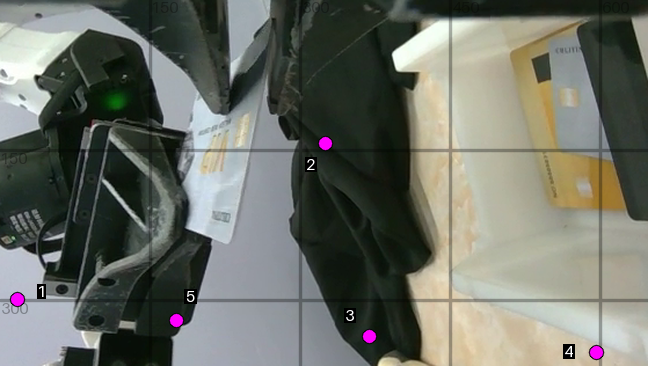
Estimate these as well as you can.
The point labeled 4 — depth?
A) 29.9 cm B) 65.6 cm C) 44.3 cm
A)
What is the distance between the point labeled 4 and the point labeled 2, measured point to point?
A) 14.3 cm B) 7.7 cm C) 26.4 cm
C)
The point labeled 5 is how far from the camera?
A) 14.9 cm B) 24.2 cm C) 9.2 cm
B)
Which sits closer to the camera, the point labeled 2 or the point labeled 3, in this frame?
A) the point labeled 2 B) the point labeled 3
A)
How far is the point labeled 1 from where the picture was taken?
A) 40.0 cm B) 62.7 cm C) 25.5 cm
B)
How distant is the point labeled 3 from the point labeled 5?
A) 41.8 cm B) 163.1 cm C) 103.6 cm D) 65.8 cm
A)
